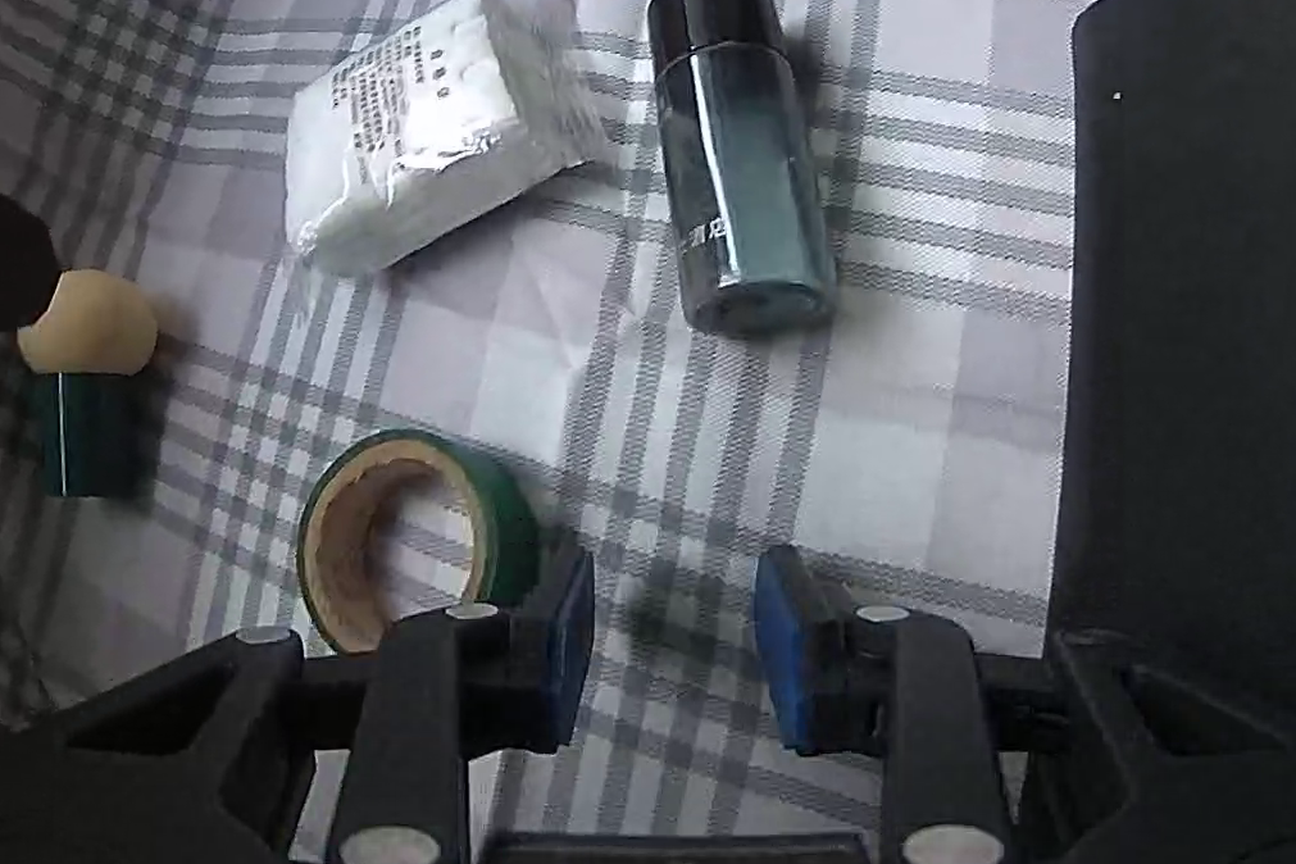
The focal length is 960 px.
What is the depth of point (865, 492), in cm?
16.6
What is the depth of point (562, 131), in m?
0.19
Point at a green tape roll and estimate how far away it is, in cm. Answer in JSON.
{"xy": [412, 539], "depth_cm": 19.0}
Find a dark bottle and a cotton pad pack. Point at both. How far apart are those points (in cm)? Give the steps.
Dark bottle: at (745, 167), depth ≈ 16.3 cm
Cotton pad pack: at (437, 141), depth ≈ 18.2 cm
Offset across the image ≈ 5.9 cm
Depth offset = 18.2 - 16.3 = 1.9 cm
Straight-line distance = √(offset across the image² + depth offset²) = √(5.9² + 1.9²) = 6.2 cm
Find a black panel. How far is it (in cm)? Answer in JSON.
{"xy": [1258, 308], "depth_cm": 11.4}
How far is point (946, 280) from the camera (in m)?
0.17
